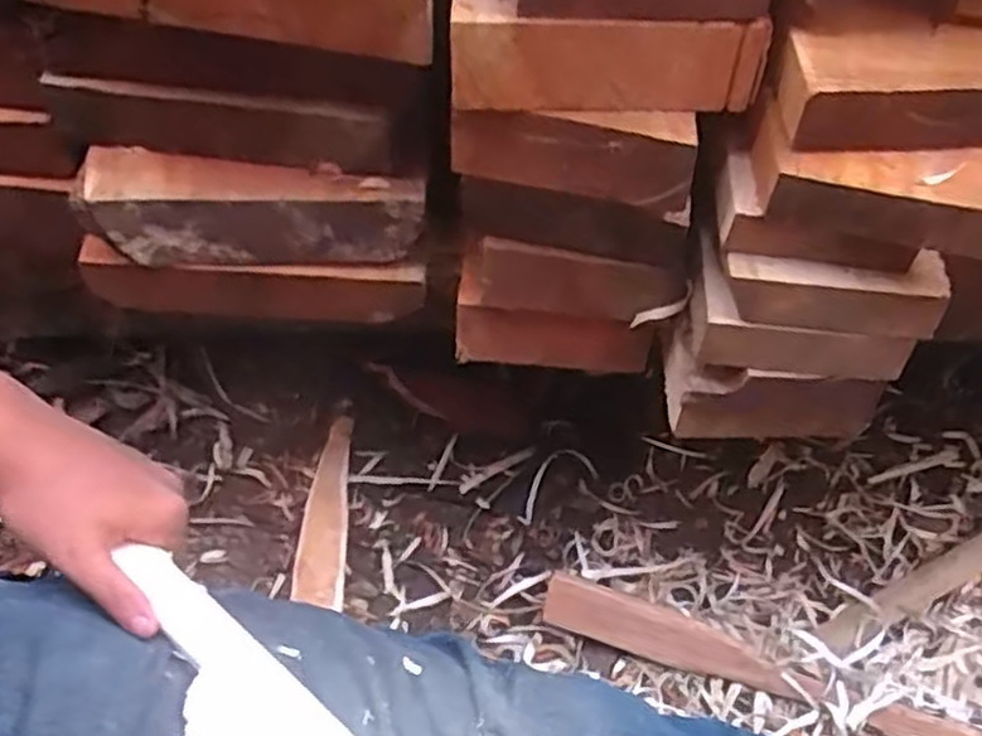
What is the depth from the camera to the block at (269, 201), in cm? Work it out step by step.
Opposite edges: (72, 199), (421, 240)
Actual size across the view ~ 20.8 cm
Size in the image = sqrt((421 - 72)**2 + (240 - 199)**2) = 351 px
Focal length ~ 870 px
Depth = focal length * actual size / size in the image = 870 * 20.8 / 351 = 51.6 cm
